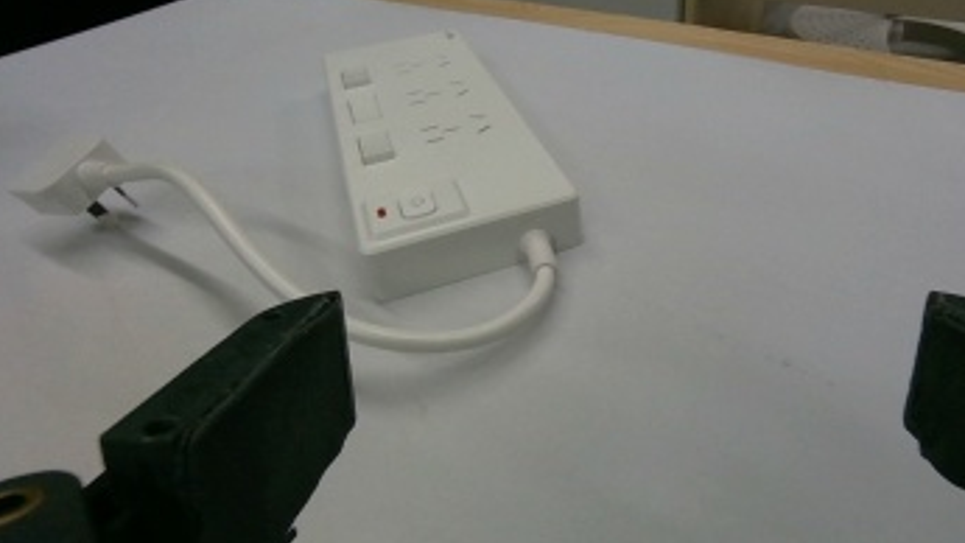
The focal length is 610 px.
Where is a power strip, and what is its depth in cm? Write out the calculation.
Position in the image: (457, 180)
Opposite edges: (344, 179), (536, 138)
Size in pixels = √((536 − 344)² + (179 − 138)²) = 196 px
Real size ≈ 8.5 cm
Depth = focal length × real size ÷ size in pixels = 610 × 8.5 ÷ 196 = 26.5 cm
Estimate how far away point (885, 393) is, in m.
0.19
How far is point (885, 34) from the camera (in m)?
1.64
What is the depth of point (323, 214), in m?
0.28
